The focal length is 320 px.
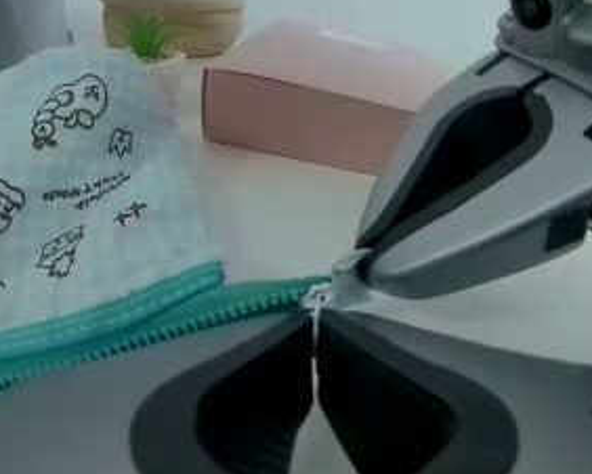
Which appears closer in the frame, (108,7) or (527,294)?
(527,294)

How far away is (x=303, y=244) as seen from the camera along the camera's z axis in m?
0.175

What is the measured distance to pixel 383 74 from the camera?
9.95 inches

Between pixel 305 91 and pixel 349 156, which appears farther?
pixel 349 156

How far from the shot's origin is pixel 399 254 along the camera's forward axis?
0.105m

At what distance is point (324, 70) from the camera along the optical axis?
22.6cm

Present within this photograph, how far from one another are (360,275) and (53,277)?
121 mm

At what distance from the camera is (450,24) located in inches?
18.68

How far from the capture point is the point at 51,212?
0.415 ft

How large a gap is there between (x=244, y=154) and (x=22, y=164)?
0.473 ft

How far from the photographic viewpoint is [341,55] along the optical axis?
0.276 m

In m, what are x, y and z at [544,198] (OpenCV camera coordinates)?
(0.069, -0.008, 0.074)

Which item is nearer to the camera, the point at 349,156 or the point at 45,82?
the point at 45,82

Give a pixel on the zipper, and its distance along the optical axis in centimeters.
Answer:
(97,328), 11.4 centimeters

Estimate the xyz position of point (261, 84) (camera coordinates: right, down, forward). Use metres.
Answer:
(-0.024, -0.101, 0.193)

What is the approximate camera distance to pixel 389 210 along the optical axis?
4.63 inches

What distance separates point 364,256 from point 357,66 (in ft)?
0.706

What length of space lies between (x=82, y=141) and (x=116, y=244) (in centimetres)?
5.9
